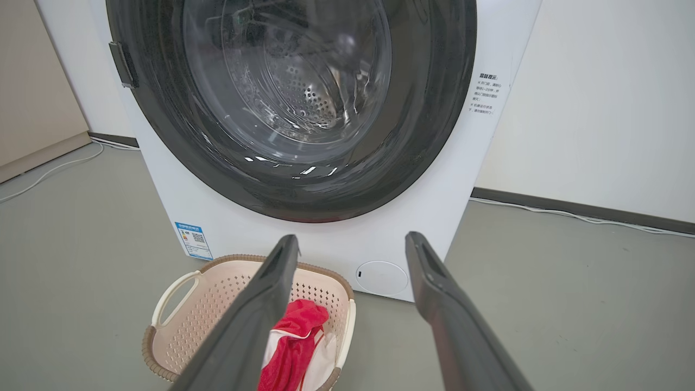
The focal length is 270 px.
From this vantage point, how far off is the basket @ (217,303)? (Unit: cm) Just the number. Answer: 54.5
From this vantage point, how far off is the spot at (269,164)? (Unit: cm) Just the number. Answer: 48.0
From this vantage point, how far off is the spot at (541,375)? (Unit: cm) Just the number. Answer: 52.0
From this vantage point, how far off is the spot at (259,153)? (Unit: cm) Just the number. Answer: 48.1
